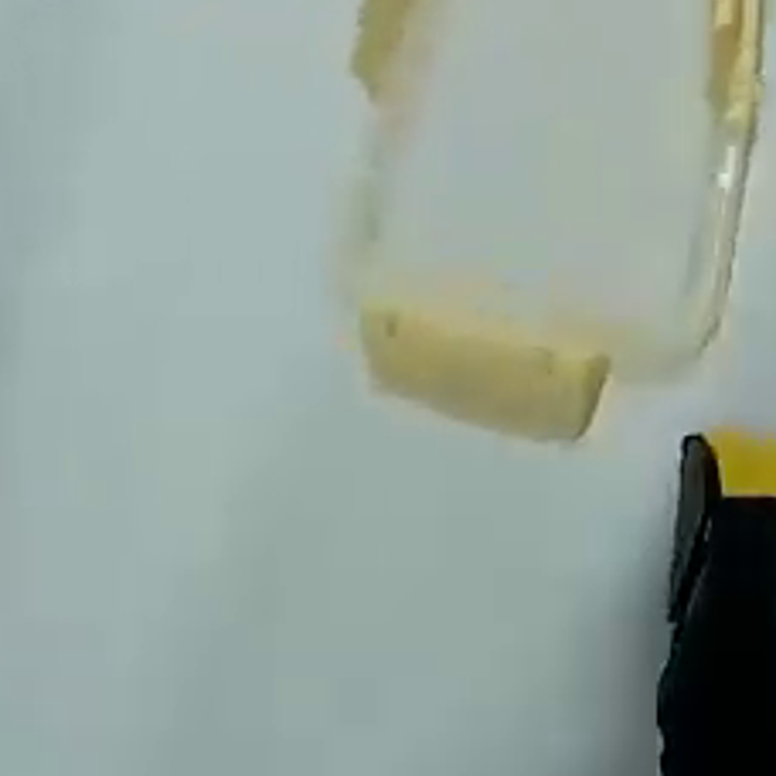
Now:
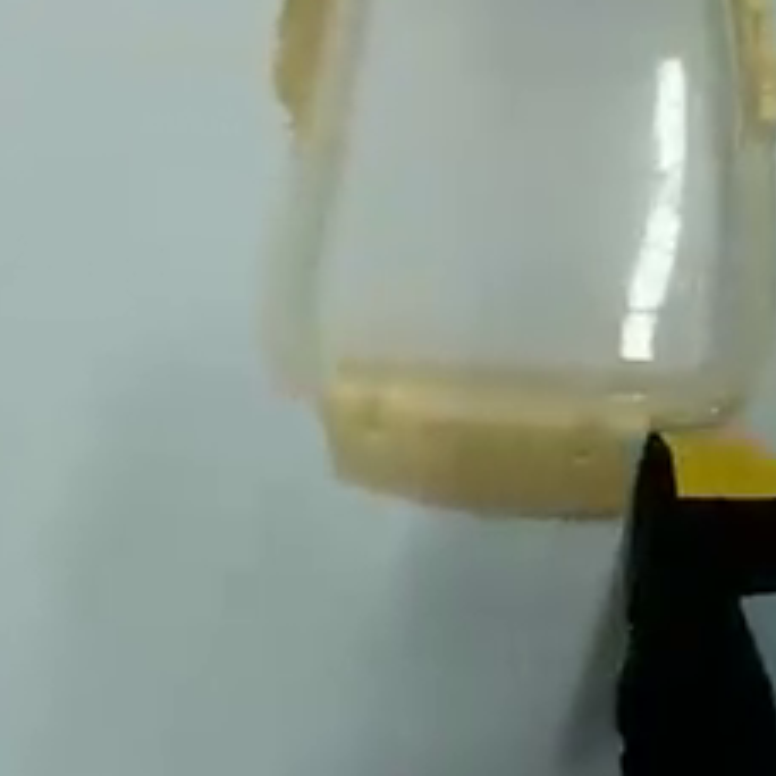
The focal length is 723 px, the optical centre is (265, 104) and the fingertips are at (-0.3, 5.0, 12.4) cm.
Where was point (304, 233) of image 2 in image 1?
[371, 186]
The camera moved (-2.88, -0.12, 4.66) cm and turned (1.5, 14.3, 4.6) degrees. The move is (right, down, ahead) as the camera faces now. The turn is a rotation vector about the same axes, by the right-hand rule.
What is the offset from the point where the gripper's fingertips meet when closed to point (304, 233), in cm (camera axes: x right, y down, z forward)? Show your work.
Match in image 1: (371, 186)
Lens distortion: small
Without the rotation = (371, 186) rotated by (-1.5, -14.3, -4.6) degrees = (197, 203)
Shift in x = 197 - 304 = -107 px
Pixels from centre = 197 - 265 = -68 px
Depth = (focal length * move right - pixels from centre * move ahead) / shift = (723 * (-2.88) - (-68) * 4.66) / (-107) = (-2082.24 - (-316.88)) / (-107) = -1765.36 / (-107) = 16.5 cm
Right of the camera = (x - centre x) * depth / focal length = (304 - 265) * 16.5 / 723 = 0.9 cm
Down from the camera = (y - centre y) * depth / focal length = (233 - 104) * 16.5 / 723 = 2.9 cm
From the fingertips = (right, down, depth) - fingertips = (0.9, 2.9, 16.5) - (-0.3, 5.0, 12.4) = (1.2, -2.1, 4.1) cm
Between the fingers? no
